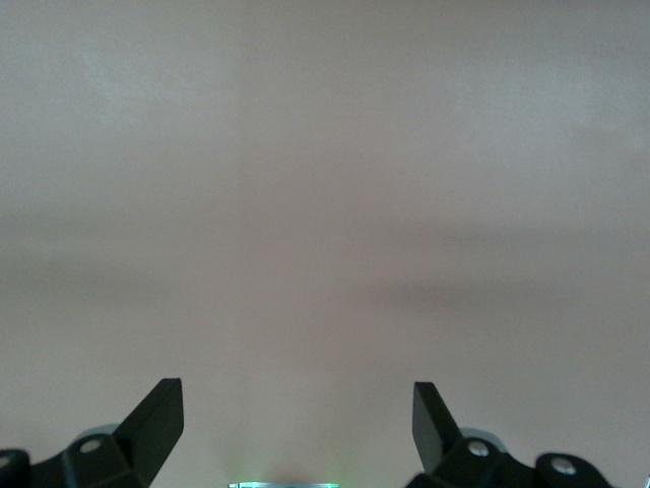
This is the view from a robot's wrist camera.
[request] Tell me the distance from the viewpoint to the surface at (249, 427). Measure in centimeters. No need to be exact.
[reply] It's 65cm away.
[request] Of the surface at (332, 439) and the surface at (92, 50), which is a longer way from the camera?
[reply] The surface at (332, 439) is the more distant one.
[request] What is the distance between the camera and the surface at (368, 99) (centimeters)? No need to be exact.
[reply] About 53cm.
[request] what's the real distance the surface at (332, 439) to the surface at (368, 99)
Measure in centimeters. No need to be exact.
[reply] That's roughly 54cm.
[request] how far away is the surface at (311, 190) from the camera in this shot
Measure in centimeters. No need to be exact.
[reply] It's about 56cm away.
